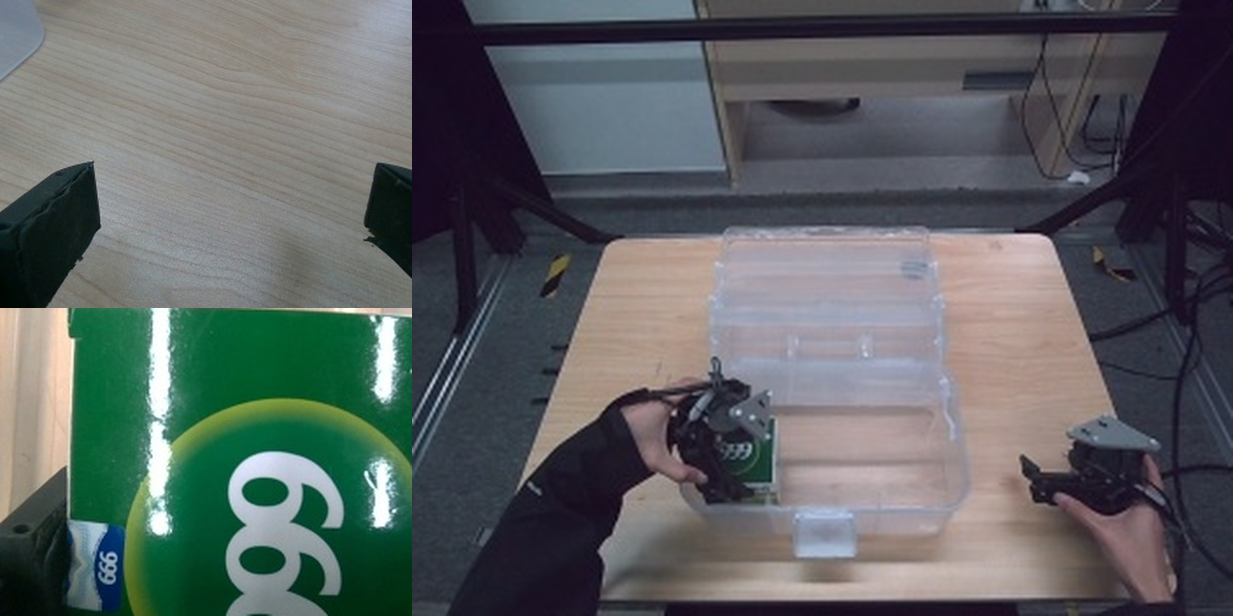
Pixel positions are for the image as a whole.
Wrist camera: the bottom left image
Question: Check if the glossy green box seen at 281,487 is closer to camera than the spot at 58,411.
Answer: Yes

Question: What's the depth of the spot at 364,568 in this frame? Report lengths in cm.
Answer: 6.8cm

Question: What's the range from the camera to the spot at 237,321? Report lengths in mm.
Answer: 67mm

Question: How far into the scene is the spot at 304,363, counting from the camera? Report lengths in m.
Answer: 0.067m

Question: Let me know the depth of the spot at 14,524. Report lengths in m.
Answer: 0.070m

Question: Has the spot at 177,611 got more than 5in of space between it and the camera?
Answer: No

